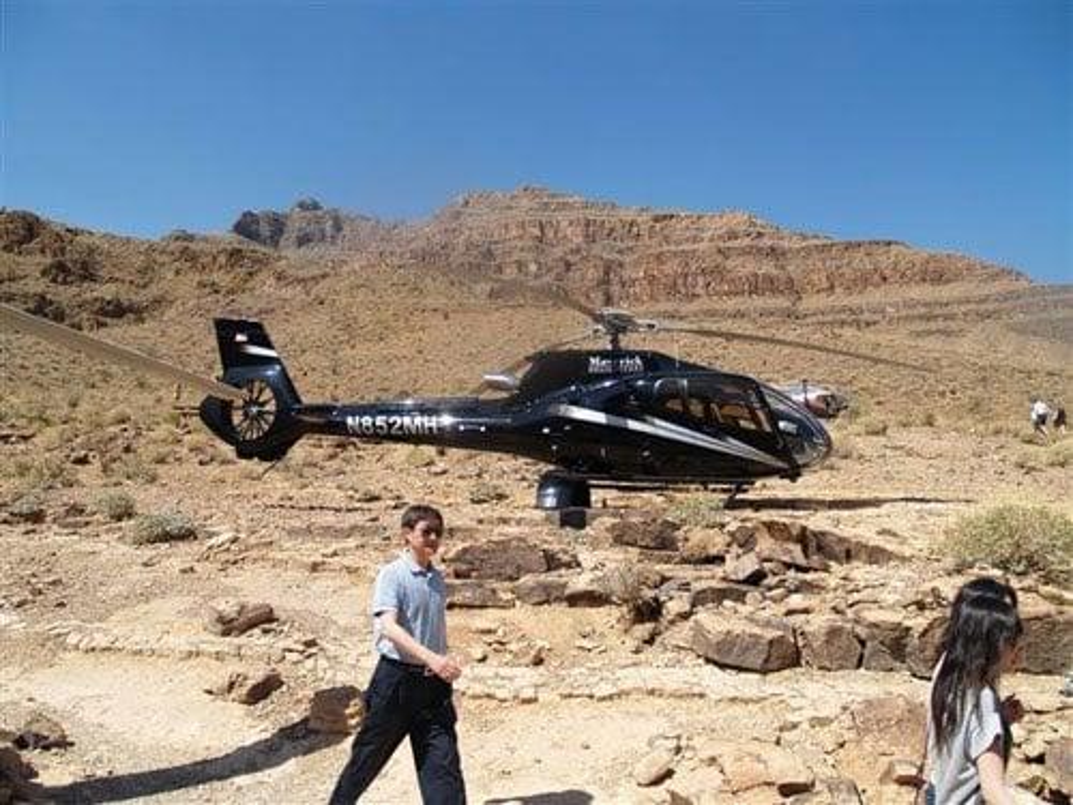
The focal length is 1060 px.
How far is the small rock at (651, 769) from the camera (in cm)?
624.2
